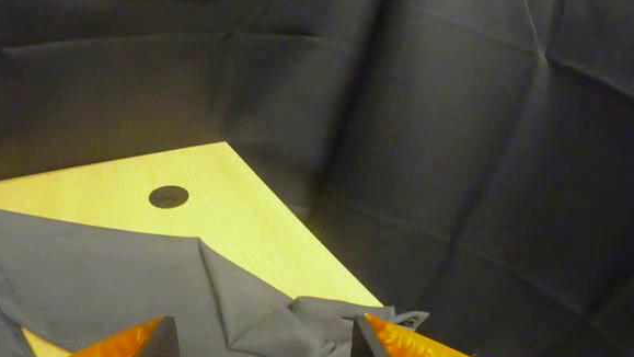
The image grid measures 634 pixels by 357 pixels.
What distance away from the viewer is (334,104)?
2.040ft

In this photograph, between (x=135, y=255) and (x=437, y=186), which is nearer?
(x=135, y=255)

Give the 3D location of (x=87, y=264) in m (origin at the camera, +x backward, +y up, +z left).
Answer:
(-0.283, -0.099, 0.222)

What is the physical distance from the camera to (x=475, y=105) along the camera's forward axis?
0.488m

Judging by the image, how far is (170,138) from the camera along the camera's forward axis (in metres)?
0.534

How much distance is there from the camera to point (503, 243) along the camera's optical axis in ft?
1.650

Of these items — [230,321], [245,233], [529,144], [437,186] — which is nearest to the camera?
[230,321]

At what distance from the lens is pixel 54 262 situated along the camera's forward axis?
0.898ft

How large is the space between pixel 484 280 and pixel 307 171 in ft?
1.307

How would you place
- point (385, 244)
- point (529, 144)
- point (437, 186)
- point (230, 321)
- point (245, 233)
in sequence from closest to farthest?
point (230, 321) → point (245, 233) → point (529, 144) → point (437, 186) → point (385, 244)

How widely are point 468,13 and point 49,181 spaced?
2.283 feet

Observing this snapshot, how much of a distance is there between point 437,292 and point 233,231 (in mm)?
403

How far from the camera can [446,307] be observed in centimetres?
56.9

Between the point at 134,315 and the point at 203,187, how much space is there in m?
0.243

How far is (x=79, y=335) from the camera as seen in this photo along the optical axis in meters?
0.207

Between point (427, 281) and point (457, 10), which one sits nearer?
point (457, 10)

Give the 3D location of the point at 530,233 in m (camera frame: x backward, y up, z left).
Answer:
(-0.478, -0.097, -0.342)

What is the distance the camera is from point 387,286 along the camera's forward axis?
62.3 centimetres

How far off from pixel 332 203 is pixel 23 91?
557 millimetres

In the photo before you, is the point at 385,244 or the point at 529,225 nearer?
the point at 529,225

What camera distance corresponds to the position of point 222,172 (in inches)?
19.70

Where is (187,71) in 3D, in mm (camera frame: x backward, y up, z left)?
(-469, 179, 185)

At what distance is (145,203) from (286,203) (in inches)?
13.07
